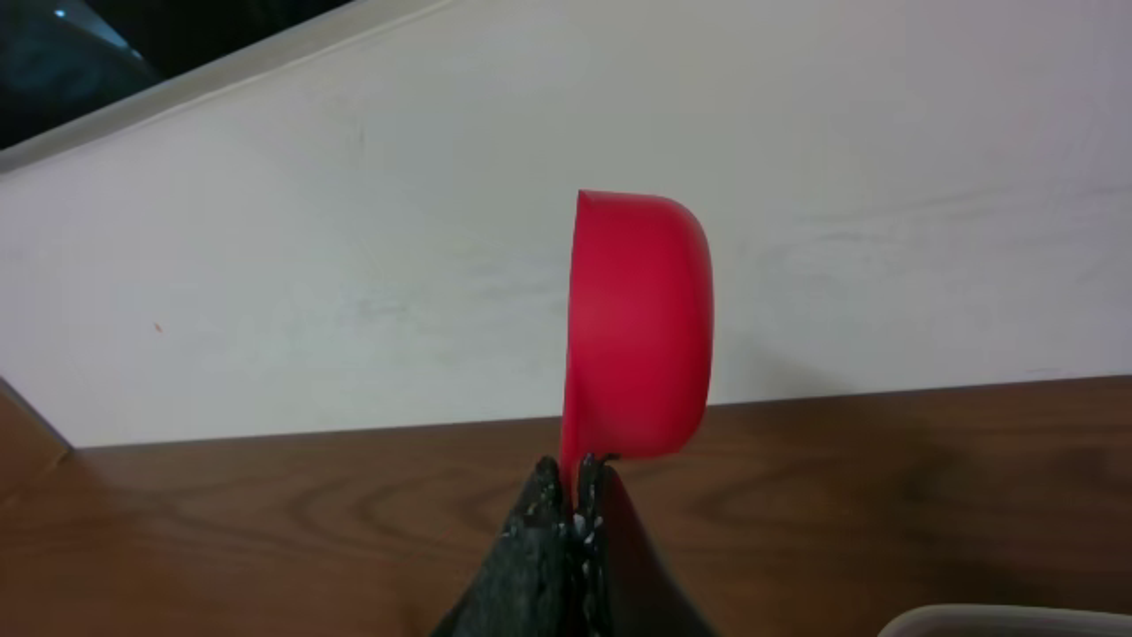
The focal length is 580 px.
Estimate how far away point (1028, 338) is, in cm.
39.6
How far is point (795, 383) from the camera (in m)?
0.465
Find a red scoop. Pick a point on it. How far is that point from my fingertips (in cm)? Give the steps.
Where the fingertips would meet: at (559, 526), depth ≈ 9.5 cm
Red scoop: at (639, 351), depth ≈ 9.3 cm
Forward = object depth − fingertip depth = 9.3 − 9.5 = -0.2 cm
Right of the fingertips ≈ 1.3 cm
Down from the fingertips ≈ -2.9 cm
Distance = √(forward² + right² + down²) = √((-0.2)² + 1.3² + (-2.9)²) = 3.2 cm
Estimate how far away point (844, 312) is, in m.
0.421
